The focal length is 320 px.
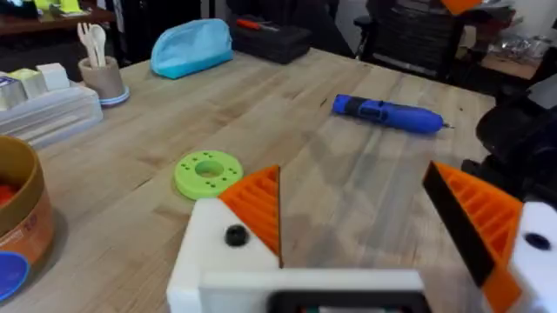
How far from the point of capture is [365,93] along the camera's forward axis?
0.74m

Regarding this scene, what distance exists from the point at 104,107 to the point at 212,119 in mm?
188

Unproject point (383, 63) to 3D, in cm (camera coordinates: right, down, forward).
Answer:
(56.6, -51.0, 167.4)

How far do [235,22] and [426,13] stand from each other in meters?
1.06

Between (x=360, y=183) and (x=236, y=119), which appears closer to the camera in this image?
(x=360, y=183)

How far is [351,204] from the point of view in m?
0.42

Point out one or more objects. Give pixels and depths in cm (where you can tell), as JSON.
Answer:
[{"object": "blue screwdriver", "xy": [386, 113], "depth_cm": 59.3}, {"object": "lime-green ring", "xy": [210, 172]}]

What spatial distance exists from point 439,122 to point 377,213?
27.2 centimetres

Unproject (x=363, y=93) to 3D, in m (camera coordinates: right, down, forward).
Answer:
(0.204, -0.154, 0.739)

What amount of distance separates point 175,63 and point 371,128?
42.5 cm

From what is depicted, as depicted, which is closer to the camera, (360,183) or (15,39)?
(360,183)

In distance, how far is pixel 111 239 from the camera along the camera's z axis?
33.7 cm

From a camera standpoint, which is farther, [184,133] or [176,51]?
[176,51]

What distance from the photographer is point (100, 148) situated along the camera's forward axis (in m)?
0.46

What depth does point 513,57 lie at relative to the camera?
1751 millimetres

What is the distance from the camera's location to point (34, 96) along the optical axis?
45.0 cm

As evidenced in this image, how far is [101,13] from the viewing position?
1.39 metres

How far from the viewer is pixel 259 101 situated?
642 millimetres
